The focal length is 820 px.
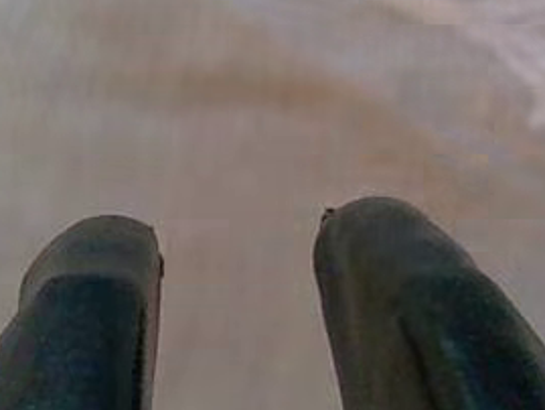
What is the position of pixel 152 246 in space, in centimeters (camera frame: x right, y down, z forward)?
(-1.7, 0.6, 11.4)

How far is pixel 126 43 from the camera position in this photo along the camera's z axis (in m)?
0.160

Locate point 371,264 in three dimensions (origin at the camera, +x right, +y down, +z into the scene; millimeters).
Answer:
(10, 6, 83)

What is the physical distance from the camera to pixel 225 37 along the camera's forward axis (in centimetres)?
15.9

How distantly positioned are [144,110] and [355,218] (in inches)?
2.28

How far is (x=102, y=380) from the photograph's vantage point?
0.061 metres

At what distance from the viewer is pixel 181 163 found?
15.2 centimetres

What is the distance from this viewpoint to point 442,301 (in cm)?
6.9

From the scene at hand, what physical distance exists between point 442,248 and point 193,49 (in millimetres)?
91

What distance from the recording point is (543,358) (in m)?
0.066

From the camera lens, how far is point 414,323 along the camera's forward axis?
0.069m

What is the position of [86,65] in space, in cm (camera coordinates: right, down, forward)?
(-3.7, -2.7, 15.9)

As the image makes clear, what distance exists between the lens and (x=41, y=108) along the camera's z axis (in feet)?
0.517

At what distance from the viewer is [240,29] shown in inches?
6.27
